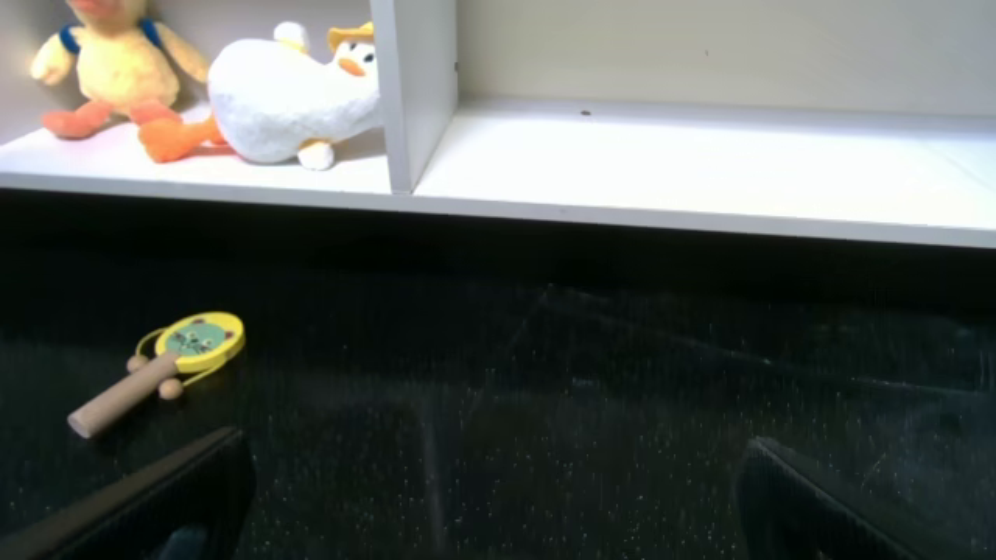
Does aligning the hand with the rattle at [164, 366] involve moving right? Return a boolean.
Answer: False
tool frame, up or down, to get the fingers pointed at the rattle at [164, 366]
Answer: down
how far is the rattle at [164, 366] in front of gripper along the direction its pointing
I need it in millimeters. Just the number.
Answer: 163
